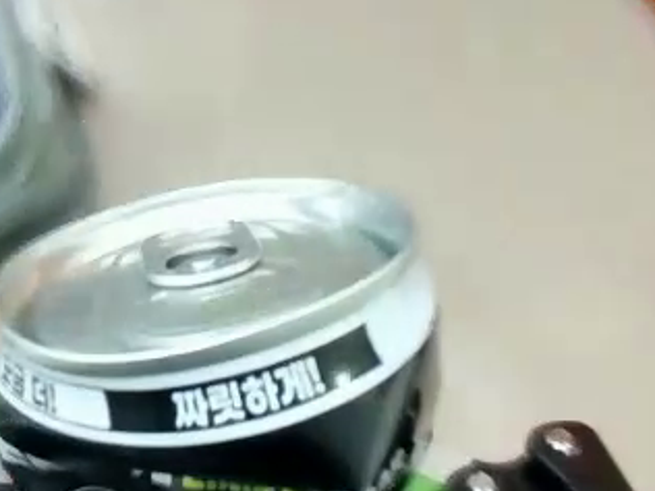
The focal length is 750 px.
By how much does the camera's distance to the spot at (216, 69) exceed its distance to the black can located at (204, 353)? about 0.329 m
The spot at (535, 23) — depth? about 0.436 m
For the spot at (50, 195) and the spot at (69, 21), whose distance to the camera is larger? the spot at (69, 21)
